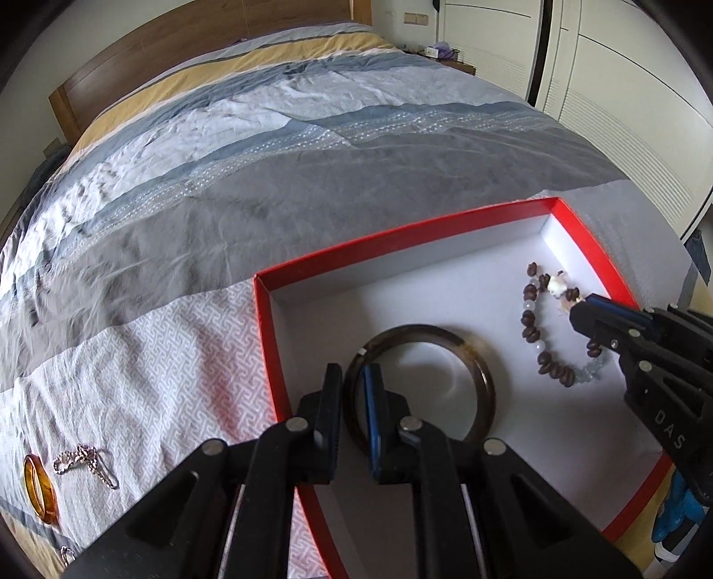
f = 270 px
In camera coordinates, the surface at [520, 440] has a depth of 109 mm.
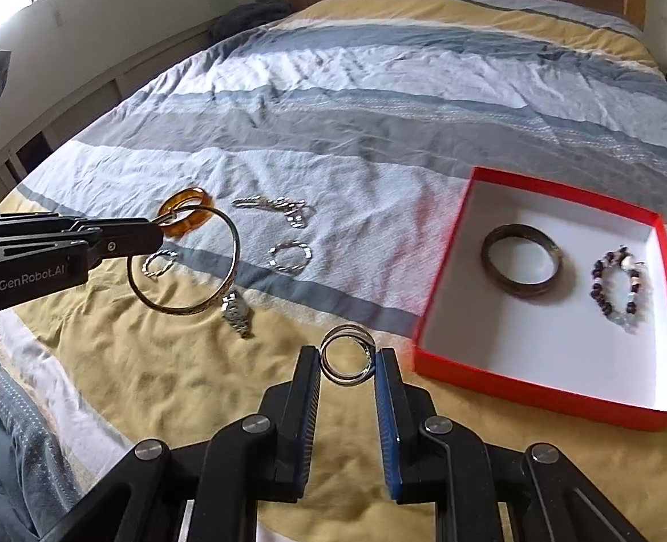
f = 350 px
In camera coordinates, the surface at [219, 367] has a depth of 253 mm.
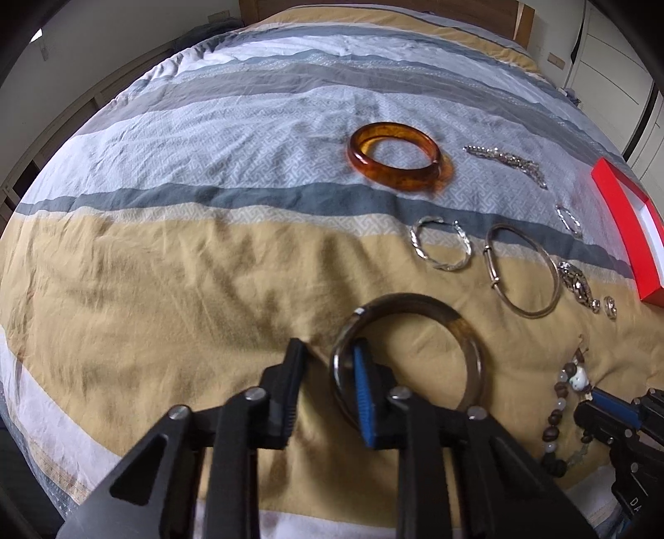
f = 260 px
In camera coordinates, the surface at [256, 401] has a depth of 73 mm.
